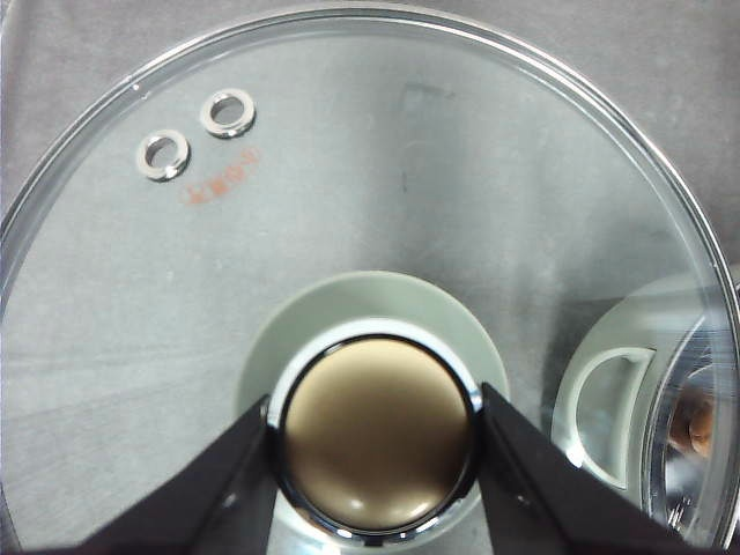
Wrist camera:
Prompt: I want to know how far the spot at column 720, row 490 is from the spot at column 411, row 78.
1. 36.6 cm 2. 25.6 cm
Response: 1

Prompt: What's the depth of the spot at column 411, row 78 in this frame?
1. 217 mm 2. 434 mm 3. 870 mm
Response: 2

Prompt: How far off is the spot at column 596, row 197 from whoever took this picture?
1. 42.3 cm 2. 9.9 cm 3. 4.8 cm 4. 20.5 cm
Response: 1

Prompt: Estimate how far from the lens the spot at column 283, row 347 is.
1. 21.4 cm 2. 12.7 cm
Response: 2

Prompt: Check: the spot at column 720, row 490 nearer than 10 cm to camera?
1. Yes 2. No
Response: 2

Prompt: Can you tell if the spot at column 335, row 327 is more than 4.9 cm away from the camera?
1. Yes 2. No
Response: 1

